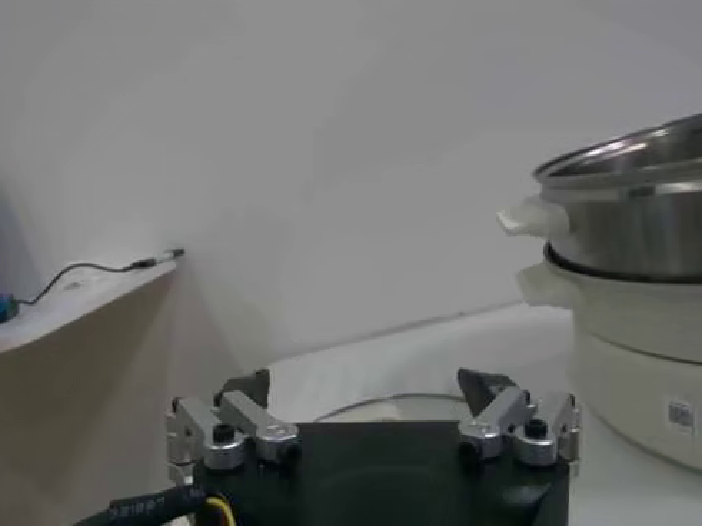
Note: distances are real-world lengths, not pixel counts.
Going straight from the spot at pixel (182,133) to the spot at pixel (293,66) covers 21 cm.
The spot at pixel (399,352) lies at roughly 67 cm from the camera.
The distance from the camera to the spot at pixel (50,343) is 86 cm.
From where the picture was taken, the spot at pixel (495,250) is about 71 cm away.
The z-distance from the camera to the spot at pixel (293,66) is 68 cm.
